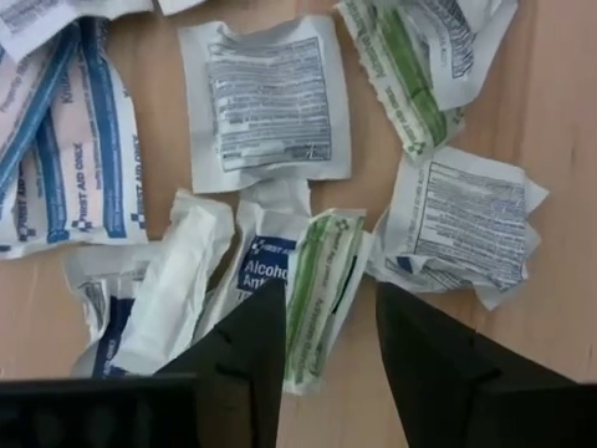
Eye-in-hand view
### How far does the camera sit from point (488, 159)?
12.6 cm.

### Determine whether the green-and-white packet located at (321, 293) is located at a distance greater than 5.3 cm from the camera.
Yep.

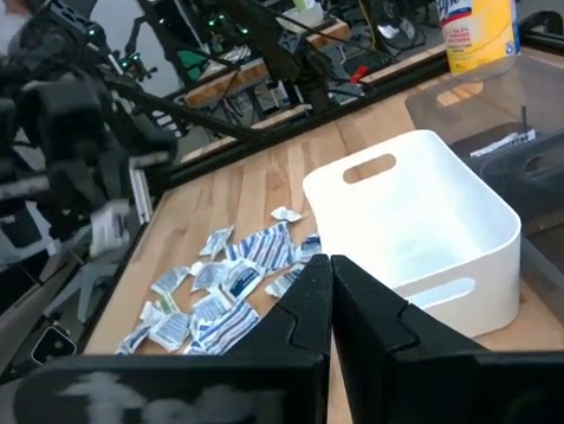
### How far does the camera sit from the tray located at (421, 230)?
37.7 cm.

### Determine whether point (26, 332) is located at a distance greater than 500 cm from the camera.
Nope.

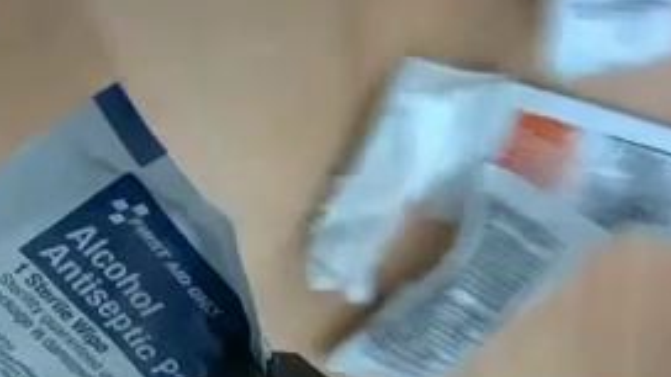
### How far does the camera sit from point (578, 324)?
20.5 cm.

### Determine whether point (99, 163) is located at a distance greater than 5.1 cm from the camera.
Yep.

